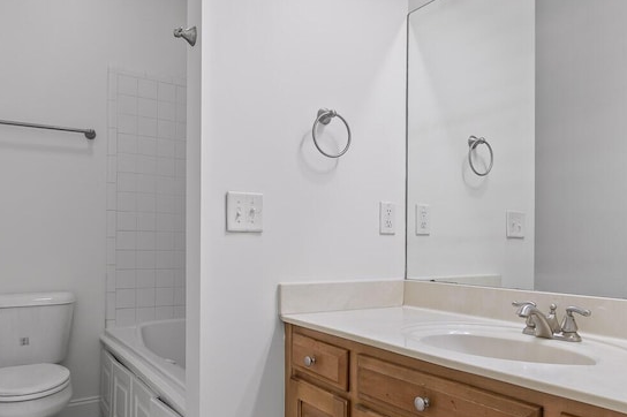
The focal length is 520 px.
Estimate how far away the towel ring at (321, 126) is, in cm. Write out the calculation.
Edges: (331, 108), (331, 160)
Physical size ~ 17.0 cm
Size in pixels = 160 - 108 = 52 px
Depth = focal length * physical size / size in pixels = 520 * 17.0 / 52 = 170.0 cm
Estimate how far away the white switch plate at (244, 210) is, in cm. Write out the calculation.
Edges: (244, 192), (244, 233)
Physical size ~ 12.4 cm
Size in pixels = 233 - 192 = 41 px
Depth = focal length * physical size / size in pixels = 520 * 12.4 / 41 = 157.3 cm
